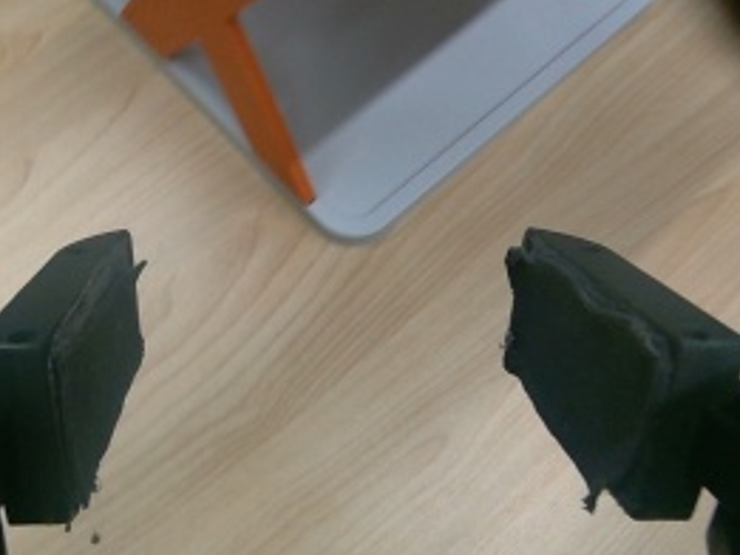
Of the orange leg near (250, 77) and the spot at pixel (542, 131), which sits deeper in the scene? spot at pixel (542, 131)
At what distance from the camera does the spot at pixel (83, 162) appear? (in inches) 11.3
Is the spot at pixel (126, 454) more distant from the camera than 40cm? no
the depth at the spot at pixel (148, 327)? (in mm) 267
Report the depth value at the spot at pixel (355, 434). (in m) 0.266
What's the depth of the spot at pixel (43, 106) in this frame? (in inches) 11.6
